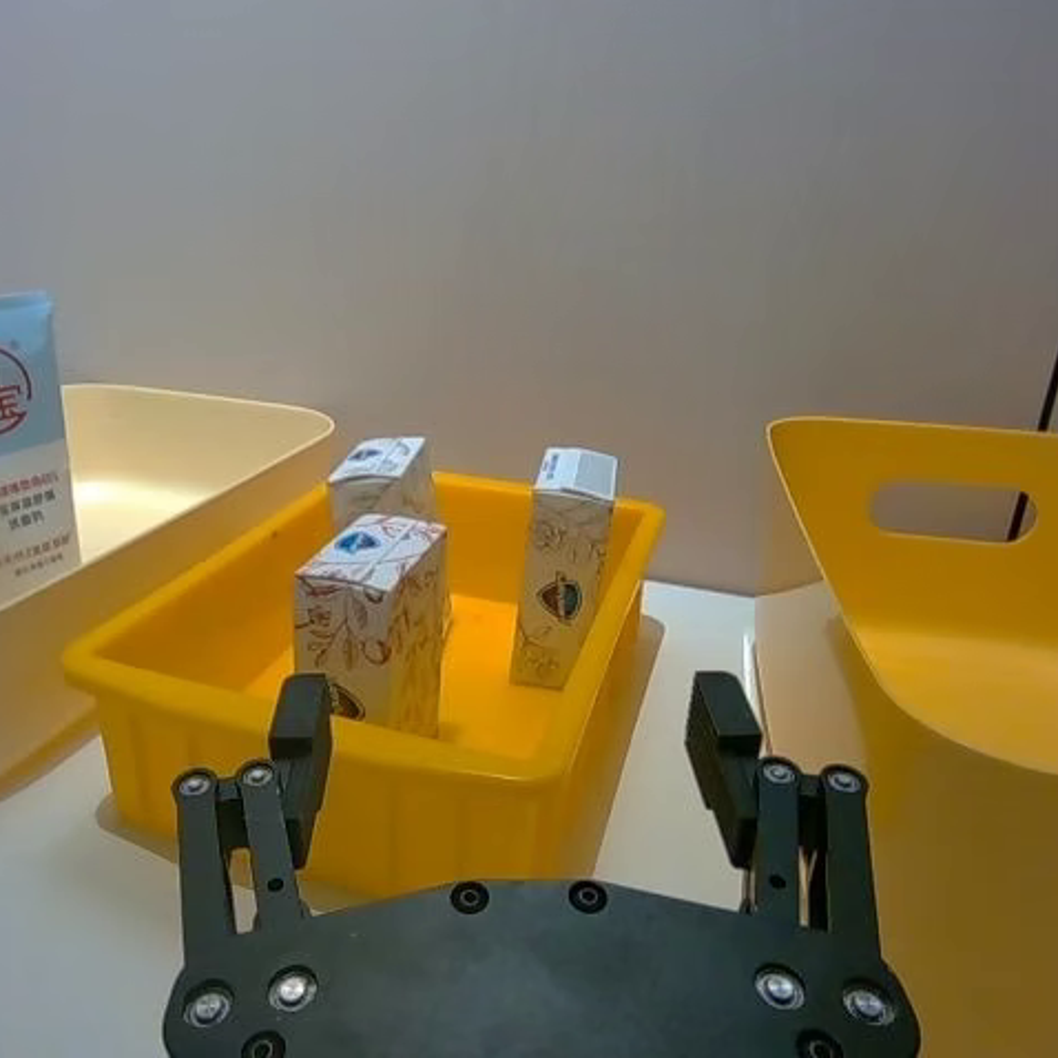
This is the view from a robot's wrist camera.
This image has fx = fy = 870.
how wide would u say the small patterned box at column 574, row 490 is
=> around 0.032 meters
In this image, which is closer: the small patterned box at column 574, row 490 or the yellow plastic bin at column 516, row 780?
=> the yellow plastic bin
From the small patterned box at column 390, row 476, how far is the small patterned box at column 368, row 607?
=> around 0.105 meters
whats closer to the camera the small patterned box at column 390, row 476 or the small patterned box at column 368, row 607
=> the small patterned box at column 368, row 607
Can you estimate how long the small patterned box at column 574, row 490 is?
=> around 0.111 meters
